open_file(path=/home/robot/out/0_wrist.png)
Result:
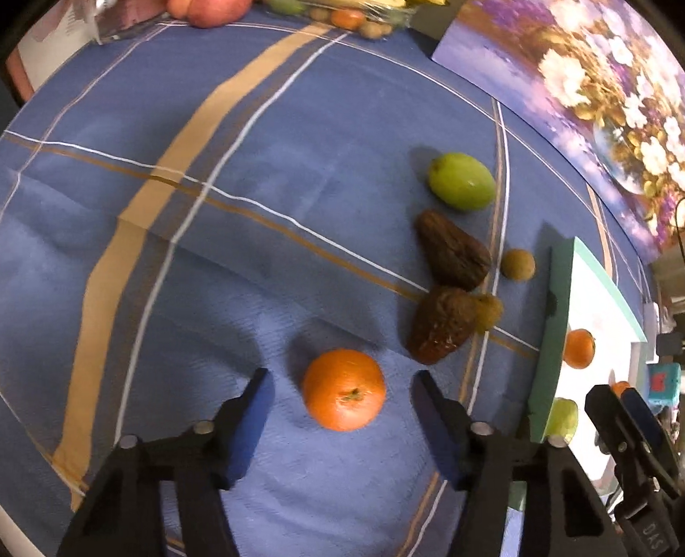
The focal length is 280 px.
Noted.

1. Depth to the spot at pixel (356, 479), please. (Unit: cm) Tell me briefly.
Close to 12.2 cm.
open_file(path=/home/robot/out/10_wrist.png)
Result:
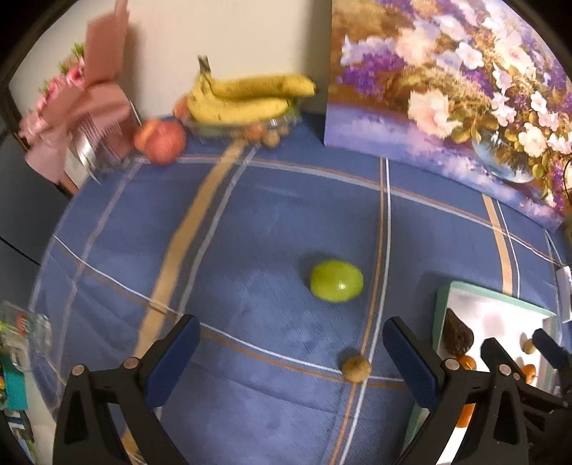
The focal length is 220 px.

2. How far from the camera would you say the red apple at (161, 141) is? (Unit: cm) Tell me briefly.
About 27.4 cm from the camera.
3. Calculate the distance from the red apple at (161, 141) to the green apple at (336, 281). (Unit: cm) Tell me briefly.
Straight line: 32.7 cm.
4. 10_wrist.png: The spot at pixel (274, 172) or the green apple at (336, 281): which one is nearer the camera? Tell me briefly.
the green apple at (336, 281)
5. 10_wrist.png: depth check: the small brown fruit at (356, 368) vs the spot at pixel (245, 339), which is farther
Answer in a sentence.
That would be the spot at pixel (245, 339).
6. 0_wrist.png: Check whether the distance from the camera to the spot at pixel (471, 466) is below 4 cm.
No
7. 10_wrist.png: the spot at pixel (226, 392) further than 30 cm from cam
No
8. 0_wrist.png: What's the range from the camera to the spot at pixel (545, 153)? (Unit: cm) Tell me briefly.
Maybe 25.1 cm.
